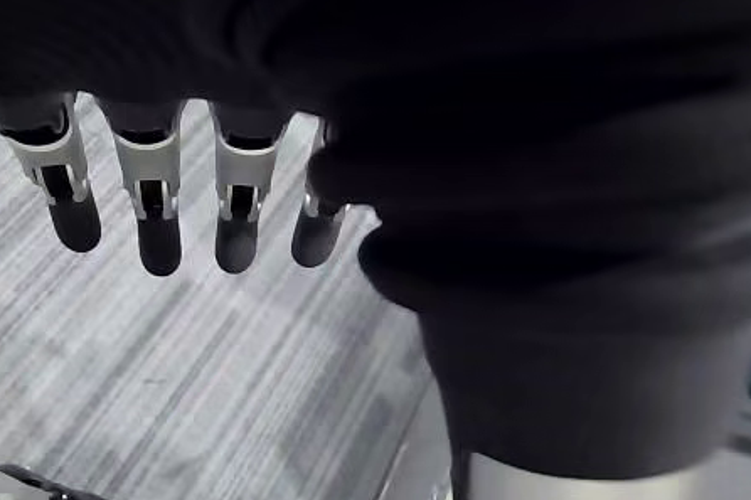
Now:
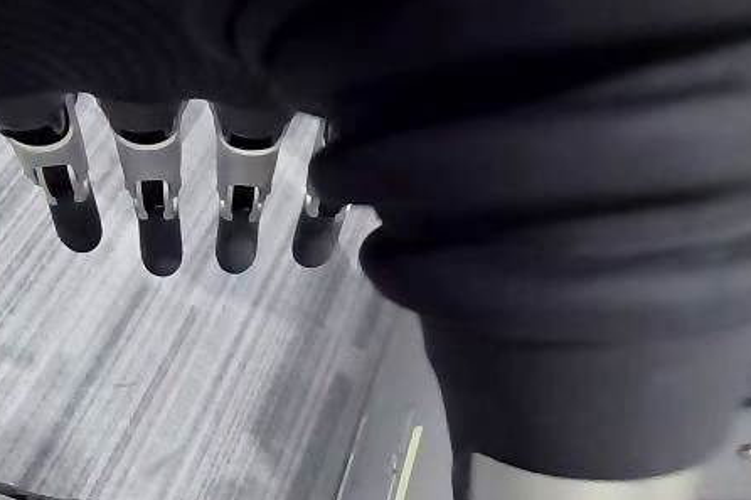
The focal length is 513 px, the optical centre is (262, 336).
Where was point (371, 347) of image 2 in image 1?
[418, 373]
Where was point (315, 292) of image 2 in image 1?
[364, 307]
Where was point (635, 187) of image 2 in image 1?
on the gripper
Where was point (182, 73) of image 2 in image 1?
on the gripper
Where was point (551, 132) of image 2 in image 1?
on the gripper
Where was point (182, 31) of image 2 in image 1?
on the gripper
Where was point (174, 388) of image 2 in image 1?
[204, 389]
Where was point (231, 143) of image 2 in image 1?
on the gripper
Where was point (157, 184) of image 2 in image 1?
on the gripper
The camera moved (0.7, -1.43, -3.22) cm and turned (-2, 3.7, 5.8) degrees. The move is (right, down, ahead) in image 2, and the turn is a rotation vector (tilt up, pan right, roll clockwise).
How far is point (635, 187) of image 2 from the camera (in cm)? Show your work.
In image 1: it moves with the camera, so can't triangulate
Depth ≈ 4.7 cm
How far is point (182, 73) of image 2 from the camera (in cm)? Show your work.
In image 1: it moves with the camera, so can't triangulate
Depth ≈ 7.6 cm
